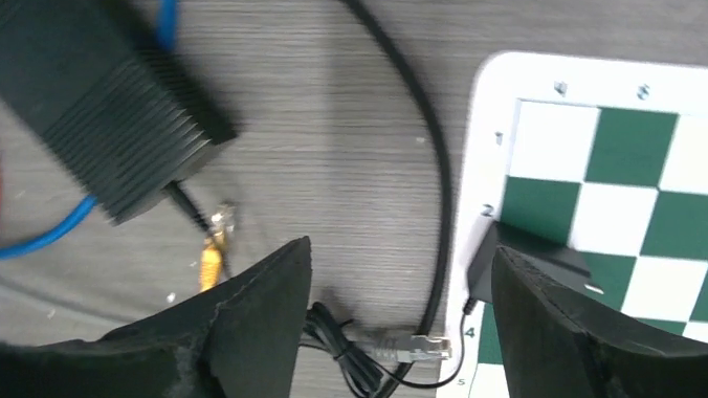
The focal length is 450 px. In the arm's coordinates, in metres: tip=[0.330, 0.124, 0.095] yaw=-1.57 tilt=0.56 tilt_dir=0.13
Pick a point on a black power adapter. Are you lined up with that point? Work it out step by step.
Black power adapter: at (59, 47)
Going straight down, the gripper lands at: (413, 182)
Offset right in the image ≈ -0.146 m
Offset up in the image ≈ 0.064 m
Image right, in the arm's axes = (cos(yaw), sin(yaw)) = (cos(-1.57), sin(-1.57)) = (0.001, -1.000)
Image up, in the arm's axes = (-sin(yaw), cos(yaw)) = (1.000, 0.001)
Move = offset right × image right + offset up × image up = -0.146 × (0.001, -1.000) + 0.064 × (1.000, 0.001) = (0.064, 0.146) m
New position = tip + move = (0.330, 0.124) + (0.064, 0.146) = (0.394, 0.270) m
Length of the move = √(0.064² + 0.146²) = 0.159 m
Lined up (within 0.02 m)? 0.159 ≥ 0.02, so no
